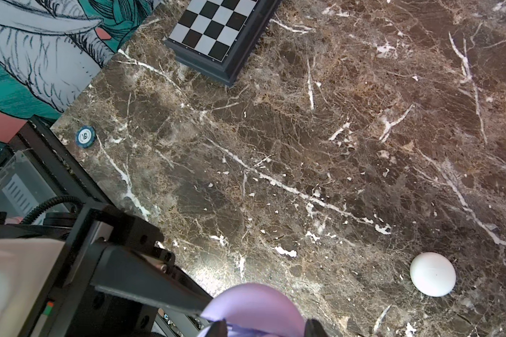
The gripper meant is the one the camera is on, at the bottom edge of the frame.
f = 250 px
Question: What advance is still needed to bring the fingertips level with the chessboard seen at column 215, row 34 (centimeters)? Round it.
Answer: 40 centimeters

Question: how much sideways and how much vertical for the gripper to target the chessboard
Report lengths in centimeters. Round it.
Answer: left by 8 centimeters, up by 12 centimeters

